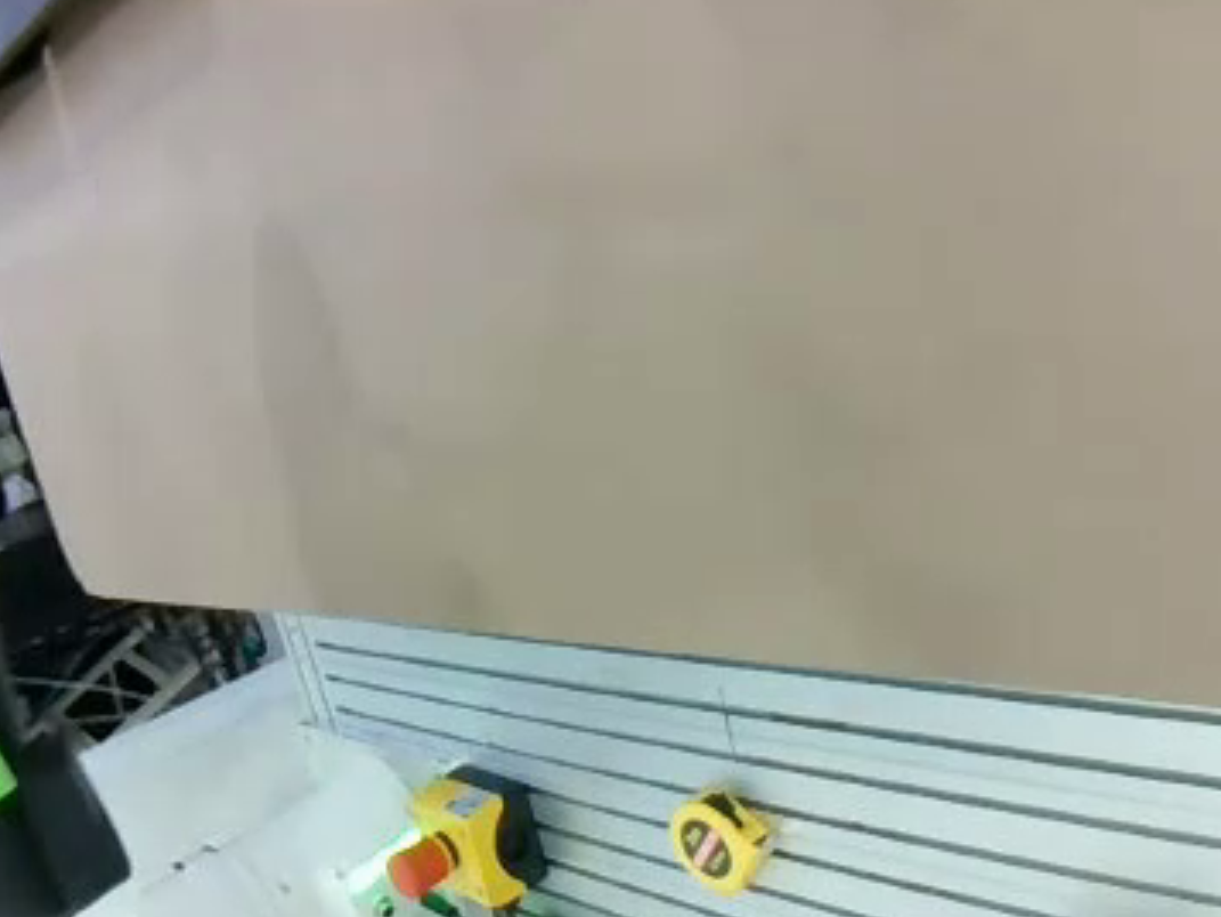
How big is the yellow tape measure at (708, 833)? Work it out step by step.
Real size ≈ 5.8 cm
Opposite edges: (679, 814), (759, 867)
Apparent size = √((759 − 679)² + (867 − 814)²) = 96 px
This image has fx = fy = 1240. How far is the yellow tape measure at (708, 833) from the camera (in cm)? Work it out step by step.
Depth = focal length × real size / apparent size = 1240 × 5.8 / 96 = 74.9 cm
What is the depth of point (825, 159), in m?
0.346
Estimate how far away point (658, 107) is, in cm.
38.2
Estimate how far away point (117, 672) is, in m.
3.455
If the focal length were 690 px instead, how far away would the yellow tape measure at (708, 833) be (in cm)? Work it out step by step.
Depth = focal length × real size / apparent size = 690 × 5.8 / 96 = 41.7 cm
